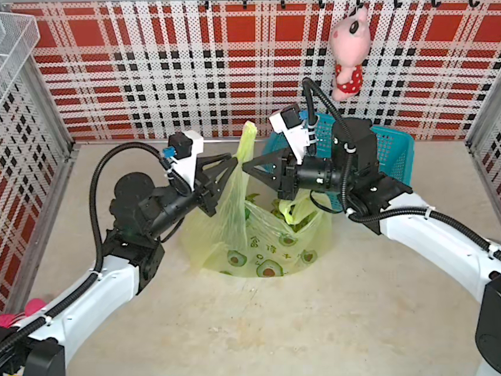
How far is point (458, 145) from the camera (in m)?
1.26
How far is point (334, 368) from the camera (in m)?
0.85
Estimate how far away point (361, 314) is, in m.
0.92
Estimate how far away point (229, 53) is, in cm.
106.8
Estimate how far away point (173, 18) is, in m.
0.99
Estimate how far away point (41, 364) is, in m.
0.43
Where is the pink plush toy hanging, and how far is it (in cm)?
(350, 33), 92.0 cm
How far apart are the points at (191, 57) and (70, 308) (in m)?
0.74
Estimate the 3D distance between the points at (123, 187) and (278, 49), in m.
0.61
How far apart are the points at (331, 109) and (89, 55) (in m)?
0.73
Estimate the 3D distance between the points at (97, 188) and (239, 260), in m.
0.34
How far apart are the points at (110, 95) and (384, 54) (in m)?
0.72
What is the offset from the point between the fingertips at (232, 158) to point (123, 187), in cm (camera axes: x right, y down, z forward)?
-15.0, 5.0, -14.0
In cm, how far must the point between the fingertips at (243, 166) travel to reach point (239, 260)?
22.8
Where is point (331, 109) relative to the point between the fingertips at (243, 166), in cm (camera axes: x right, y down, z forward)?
12.3, -7.0, -18.1
